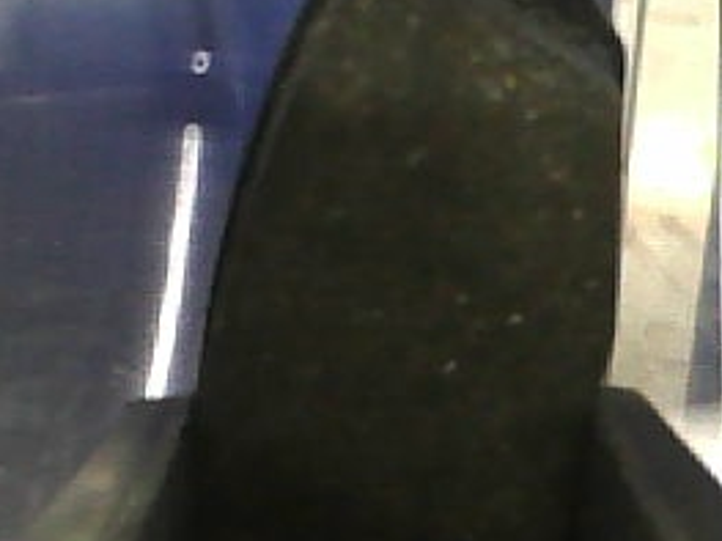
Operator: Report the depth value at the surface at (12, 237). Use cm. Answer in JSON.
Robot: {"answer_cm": 49.6}
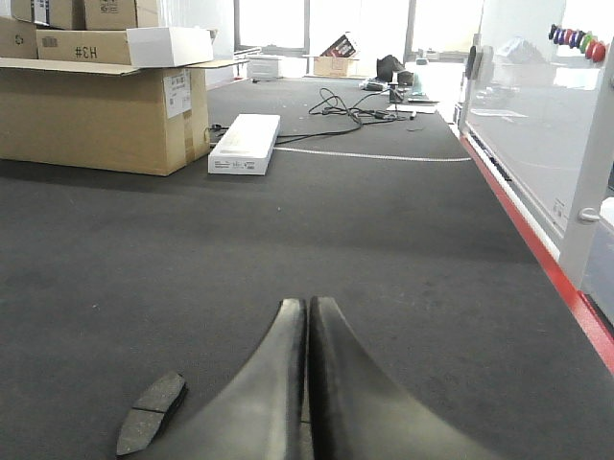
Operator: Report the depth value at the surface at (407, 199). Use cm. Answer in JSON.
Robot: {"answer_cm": 102.2}
